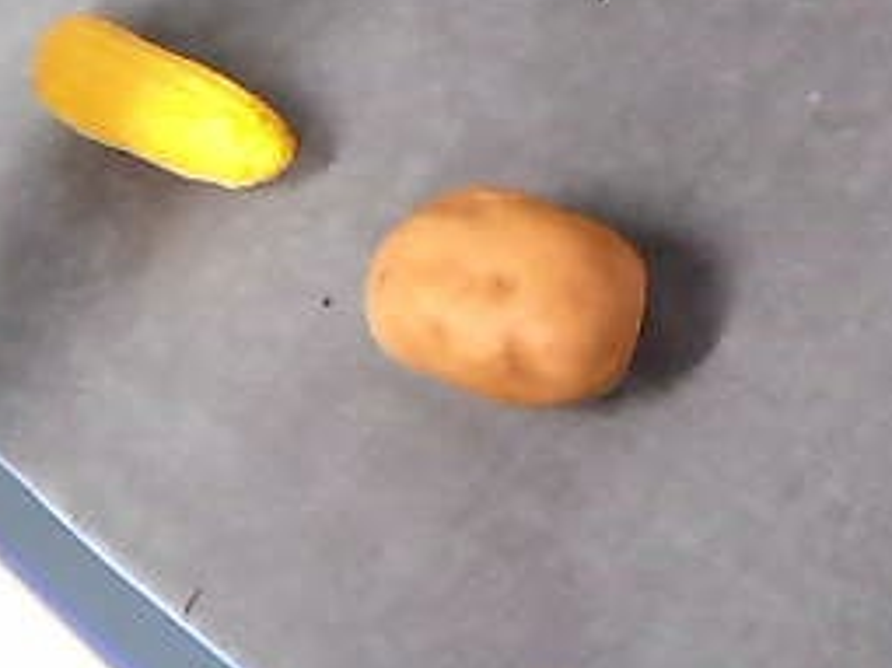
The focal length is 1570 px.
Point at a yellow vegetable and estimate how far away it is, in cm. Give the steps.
Location: (120, 89)
Edge pixels: (140, 156), (184, 61)
Size in pixels = √((184 - 140)² + (156 - 61)²) = 105 px
True size ≈ 3.9 cm
Distance from the camera = focal length · true size / size in pixels = 1570 · 3.9 / 105 = 58.3 cm
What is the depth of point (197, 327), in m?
0.577
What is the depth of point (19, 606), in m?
0.571
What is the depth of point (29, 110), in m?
0.669
